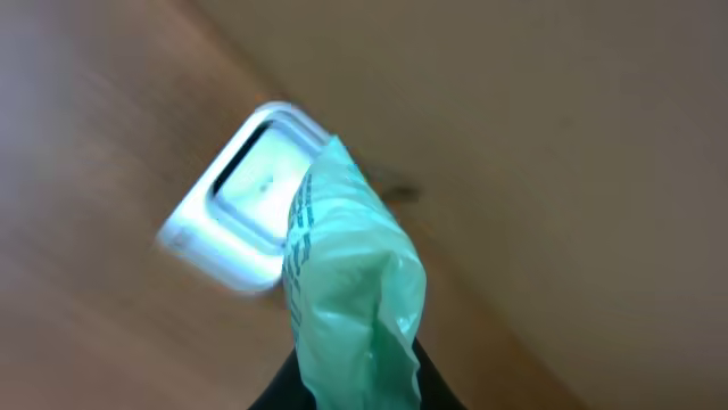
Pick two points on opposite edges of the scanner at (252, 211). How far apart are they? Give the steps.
True span ≈ 14.4 cm
Edges: (205, 271), (319, 128)
Apparent span = √((319 - 205)² + (271 - 128)²) = 183 px
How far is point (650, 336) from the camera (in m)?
0.355
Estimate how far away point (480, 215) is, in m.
0.352
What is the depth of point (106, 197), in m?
0.271
